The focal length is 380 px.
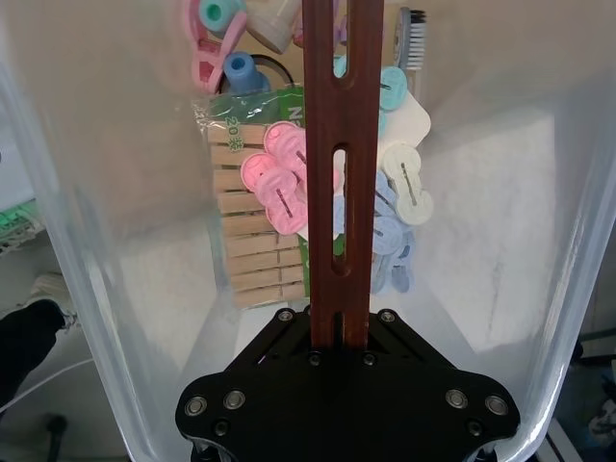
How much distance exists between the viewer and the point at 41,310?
3.362ft

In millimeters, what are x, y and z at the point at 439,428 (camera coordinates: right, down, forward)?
(36, 54, 102)

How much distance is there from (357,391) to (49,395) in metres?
1.672

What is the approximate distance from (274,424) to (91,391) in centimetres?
159.5

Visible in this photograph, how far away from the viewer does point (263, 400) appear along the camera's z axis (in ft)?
0.362

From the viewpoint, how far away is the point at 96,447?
1547 mm

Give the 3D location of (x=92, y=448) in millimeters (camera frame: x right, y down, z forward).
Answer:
(-881, 896, 1547)

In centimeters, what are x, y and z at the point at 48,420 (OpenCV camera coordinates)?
(-98.5, 72.2, 143.3)

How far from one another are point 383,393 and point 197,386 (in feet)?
0.185

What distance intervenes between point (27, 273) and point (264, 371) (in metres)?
1.273

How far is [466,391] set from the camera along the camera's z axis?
0.112 metres

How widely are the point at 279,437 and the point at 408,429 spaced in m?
0.035

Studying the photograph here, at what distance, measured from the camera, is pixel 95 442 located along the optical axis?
60.32 inches

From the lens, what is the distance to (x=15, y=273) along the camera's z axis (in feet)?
3.604

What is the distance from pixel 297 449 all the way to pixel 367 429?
0.064 feet

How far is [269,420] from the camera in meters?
0.105

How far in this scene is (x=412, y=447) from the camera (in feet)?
0.321

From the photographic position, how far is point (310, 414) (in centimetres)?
10.6
